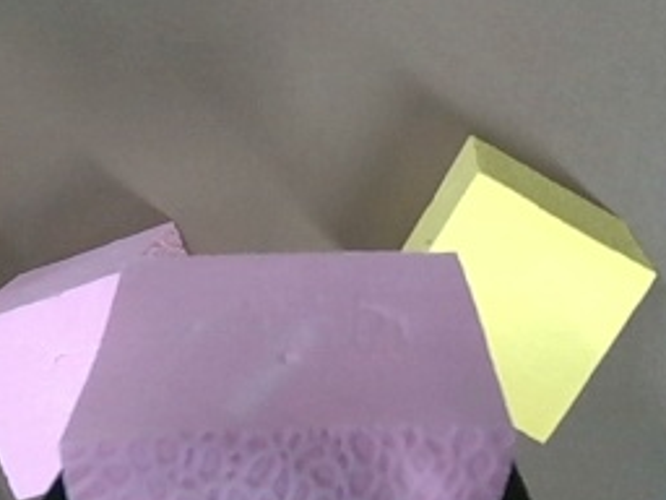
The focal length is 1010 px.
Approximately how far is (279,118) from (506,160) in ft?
0.262

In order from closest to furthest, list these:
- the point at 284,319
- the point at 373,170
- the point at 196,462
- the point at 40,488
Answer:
the point at 196,462, the point at 284,319, the point at 40,488, the point at 373,170

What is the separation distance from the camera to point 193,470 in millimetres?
129

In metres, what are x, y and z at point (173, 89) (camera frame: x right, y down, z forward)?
(-0.056, -0.057, 0.352)

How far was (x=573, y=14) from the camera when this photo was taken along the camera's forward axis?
0.331 m

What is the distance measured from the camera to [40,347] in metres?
0.318

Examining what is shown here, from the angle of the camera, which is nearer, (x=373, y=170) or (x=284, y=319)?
(x=284, y=319)

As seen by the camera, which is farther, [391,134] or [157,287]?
[391,134]

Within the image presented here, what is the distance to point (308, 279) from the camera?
16.3 centimetres

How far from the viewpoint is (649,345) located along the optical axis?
14.16 inches

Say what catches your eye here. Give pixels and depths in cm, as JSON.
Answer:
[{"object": "pink block", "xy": [287, 451], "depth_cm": 12.8}]

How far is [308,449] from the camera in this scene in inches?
5.04

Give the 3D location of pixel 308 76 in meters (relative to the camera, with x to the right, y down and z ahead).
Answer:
(-0.008, -0.060, 0.346)

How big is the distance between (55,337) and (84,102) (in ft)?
0.290

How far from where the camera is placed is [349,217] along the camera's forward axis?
358 mm

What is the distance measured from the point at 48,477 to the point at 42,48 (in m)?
0.145

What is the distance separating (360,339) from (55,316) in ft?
0.621

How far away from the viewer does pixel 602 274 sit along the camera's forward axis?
292mm
